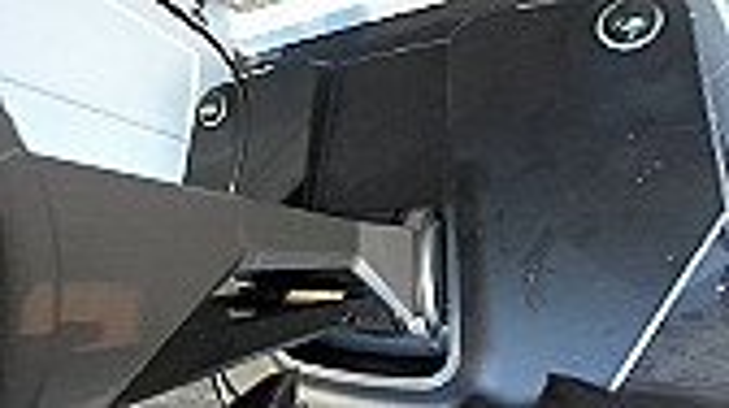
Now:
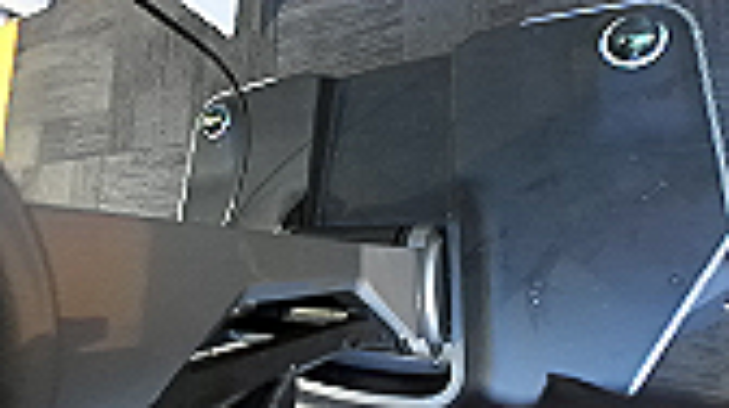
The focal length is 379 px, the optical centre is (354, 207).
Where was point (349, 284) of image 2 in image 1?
[345, 260]
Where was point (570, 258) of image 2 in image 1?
[566, 239]
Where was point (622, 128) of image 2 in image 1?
[618, 109]
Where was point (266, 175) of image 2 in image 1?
[265, 161]
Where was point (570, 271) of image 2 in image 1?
[565, 252]
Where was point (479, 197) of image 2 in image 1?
[475, 181]
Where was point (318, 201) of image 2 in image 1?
[317, 188]
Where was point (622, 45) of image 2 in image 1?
[618, 28]
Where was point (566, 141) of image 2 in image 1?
[562, 123]
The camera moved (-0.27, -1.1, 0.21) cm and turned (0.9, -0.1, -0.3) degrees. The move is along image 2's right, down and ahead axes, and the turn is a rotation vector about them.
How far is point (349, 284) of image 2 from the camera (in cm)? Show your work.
In image 1: (345, 260)
Lens distortion: small
Corrected for the turn = (345, 260) rotated by (-0.9, 0.1, 0.3) degrees = (345, 266)
Disparity in y = 266 - 284 = -18 px
Pixels from centre = 266 - 207 = 59 px
Depth = (focal length * move down - pixels from centre * move ahead) / disparity = (379 * (-1.1) - 59 * 0.21) / (-18) = (-416.9 - 12.39) / (-18) = -429.29 / (-18) = 23.8 cm
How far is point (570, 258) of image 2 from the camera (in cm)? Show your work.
In image 1: (566, 239)
Lens distortion: small
Corrected for the turn = (566, 239) rotated by (-0.9, 0.1, 0.3) degrees = (567, 246)
Disparity in y = 246 - 258 = -12 px
Pixels from centre = 246 - 207 = 39 px
Depth = (focal length * move down - pixels from centre * move ahead) / disparity = (379 * (-1.1) - 39 * 0.21) / (-12) = (-416.9 - 8.19) / (-12) = -425.09 / (-12) = 35.4 cm
